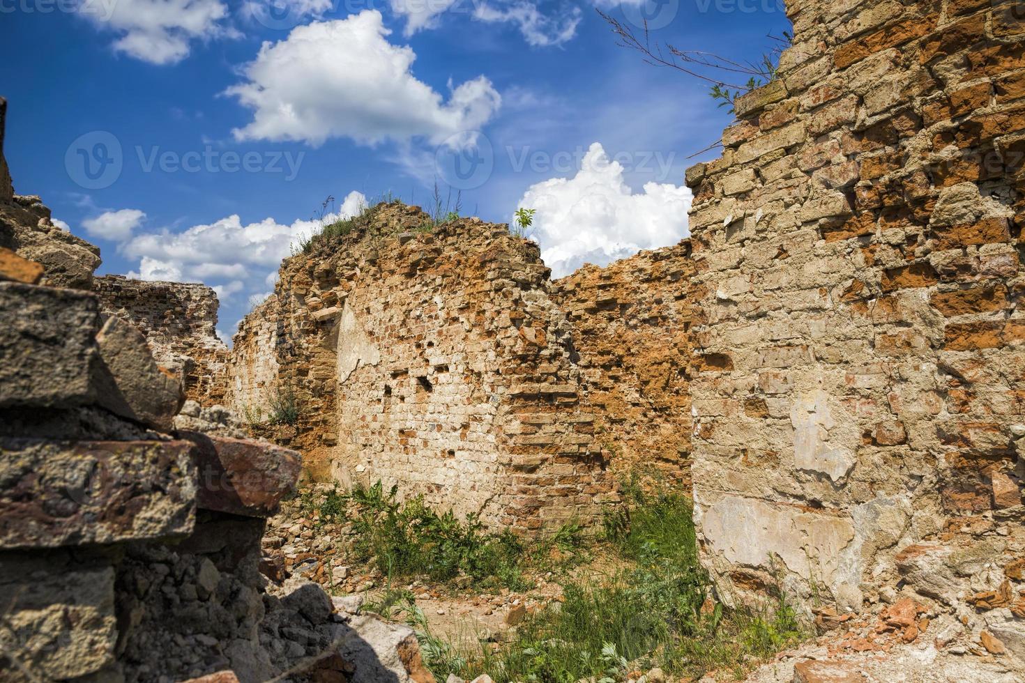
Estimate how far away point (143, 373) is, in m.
2.00
